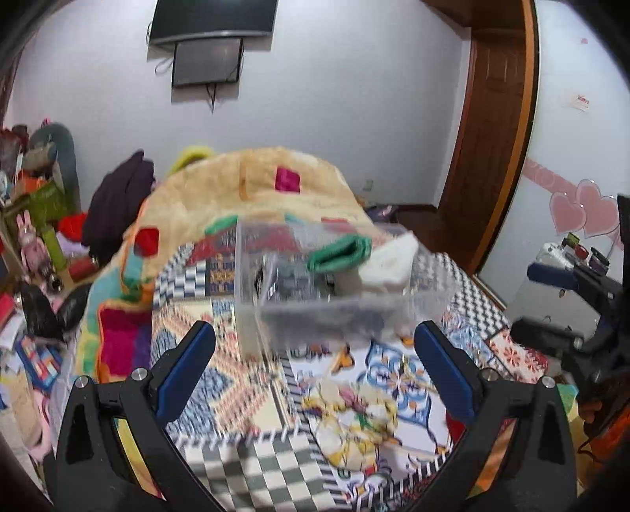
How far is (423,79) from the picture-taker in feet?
4.728

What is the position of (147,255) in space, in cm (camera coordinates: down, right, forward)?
(0.1, -42.3, 50.4)

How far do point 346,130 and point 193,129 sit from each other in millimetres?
1027

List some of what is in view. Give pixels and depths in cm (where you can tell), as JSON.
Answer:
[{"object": "white cloth", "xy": [390, 262], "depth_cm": 25.8}, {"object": "tan blanket", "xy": [256, 185], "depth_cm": 69.8}, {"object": "wooden door", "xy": [492, 138], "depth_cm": 143.2}, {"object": "dark garment", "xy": [118, 205], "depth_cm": 55.8}, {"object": "clear plastic box", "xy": [252, 327]}]

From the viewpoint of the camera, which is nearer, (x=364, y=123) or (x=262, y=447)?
(x=262, y=447)

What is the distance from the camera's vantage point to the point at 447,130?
181.5 cm

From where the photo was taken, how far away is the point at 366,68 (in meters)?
1.290

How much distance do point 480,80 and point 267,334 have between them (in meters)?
2.467

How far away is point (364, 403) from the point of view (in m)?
0.180

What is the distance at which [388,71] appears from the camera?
4.406 feet

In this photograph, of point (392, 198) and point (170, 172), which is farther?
point (392, 198)

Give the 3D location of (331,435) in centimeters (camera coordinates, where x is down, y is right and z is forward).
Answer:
(14.2, 1.3, 15.2)

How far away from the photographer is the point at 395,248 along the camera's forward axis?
0.269 meters

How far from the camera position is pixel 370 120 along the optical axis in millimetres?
1552

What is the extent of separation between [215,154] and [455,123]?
2.076m

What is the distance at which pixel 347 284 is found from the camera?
0.259m

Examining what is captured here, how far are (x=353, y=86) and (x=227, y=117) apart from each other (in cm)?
86.2

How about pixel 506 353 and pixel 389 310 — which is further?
pixel 506 353
